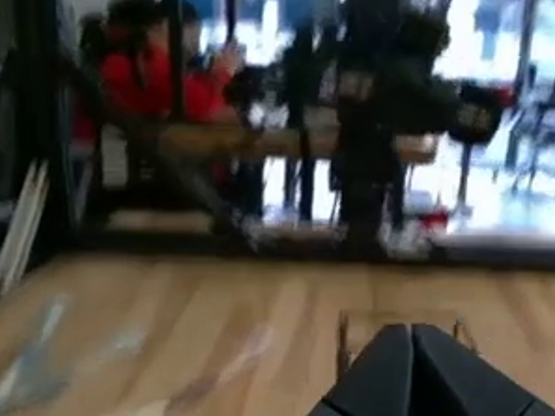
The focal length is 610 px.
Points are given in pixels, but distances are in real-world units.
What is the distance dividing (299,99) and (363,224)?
3.711 feet

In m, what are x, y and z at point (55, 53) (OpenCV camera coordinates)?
(-0.232, -0.163, 0.698)

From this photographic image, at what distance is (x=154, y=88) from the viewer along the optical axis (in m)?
1.903

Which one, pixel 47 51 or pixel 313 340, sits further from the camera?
pixel 47 51

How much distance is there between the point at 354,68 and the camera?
530mm

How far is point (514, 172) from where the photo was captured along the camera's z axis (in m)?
4.244

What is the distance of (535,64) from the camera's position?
4.282 meters

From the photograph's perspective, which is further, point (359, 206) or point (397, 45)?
point (359, 206)

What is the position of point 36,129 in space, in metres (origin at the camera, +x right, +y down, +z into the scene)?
(-0.261, -0.085, 0.719)

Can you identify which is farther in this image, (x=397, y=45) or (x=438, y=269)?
(x=438, y=269)

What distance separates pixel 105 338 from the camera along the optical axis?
1.769 ft

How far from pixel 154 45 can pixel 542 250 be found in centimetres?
144.0

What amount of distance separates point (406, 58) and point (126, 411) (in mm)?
353

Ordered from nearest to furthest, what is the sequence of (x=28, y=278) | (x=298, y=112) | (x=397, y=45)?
(x=397, y=45), (x=28, y=278), (x=298, y=112)

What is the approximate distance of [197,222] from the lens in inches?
31.91

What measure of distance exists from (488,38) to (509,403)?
4719 millimetres

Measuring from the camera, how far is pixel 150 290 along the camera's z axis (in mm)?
648

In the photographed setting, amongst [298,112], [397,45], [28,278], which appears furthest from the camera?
[298,112]

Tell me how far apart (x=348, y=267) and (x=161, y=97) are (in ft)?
4.339

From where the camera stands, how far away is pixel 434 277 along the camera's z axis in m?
0.679

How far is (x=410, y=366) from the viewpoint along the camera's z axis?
83 millimetres

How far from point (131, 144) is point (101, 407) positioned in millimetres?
361

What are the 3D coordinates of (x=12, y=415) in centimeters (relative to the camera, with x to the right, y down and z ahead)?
(-17.7, 14.0, 42.7)
